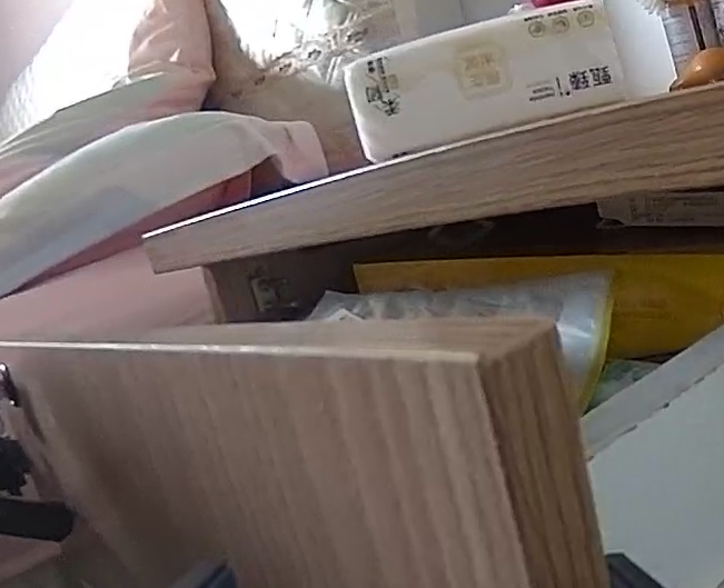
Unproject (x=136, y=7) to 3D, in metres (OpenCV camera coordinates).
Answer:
(-0.304, -0.390, 1.040)

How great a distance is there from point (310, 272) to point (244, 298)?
0.156 ft

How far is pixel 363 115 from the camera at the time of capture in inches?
16.45

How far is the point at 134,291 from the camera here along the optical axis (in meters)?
0.62

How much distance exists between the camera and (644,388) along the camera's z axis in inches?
8.02

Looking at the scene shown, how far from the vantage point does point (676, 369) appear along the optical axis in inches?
8.23

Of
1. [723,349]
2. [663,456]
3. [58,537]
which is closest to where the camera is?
[663,456]

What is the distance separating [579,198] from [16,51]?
2.27 m

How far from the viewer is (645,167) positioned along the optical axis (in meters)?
0.21

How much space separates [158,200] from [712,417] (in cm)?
54.9

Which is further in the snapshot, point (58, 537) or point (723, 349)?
point (58, 537)

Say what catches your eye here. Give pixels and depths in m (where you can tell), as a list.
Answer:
- clear plastic bag (483,302)
- tissue pack (483,86): 0.398 m
- yellow packet (705,297)

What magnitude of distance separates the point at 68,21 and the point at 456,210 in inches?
54.64

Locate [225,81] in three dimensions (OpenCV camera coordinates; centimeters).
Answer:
(-16.7, -26.0, 97.6)

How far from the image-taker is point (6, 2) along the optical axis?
6.879ft

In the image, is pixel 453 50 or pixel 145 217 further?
pixel 145 217

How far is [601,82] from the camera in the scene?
0.38 m

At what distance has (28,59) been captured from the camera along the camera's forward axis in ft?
6.74
